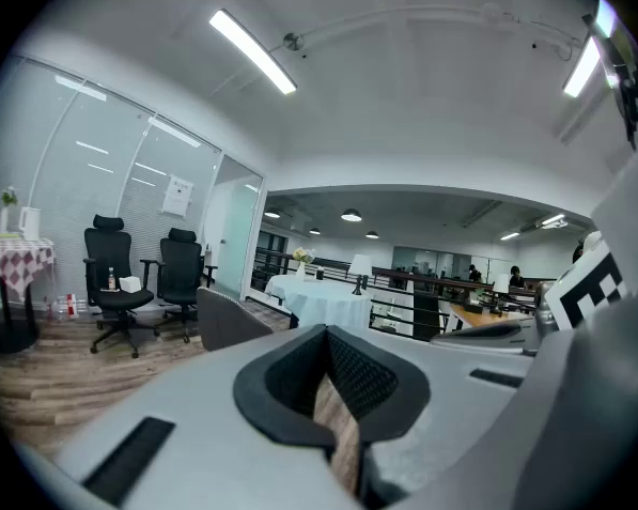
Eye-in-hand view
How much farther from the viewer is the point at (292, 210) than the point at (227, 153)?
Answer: 3.60 m.
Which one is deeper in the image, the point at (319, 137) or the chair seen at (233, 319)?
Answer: The point at (319, 137).
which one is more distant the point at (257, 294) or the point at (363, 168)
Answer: The point at (257, 294).
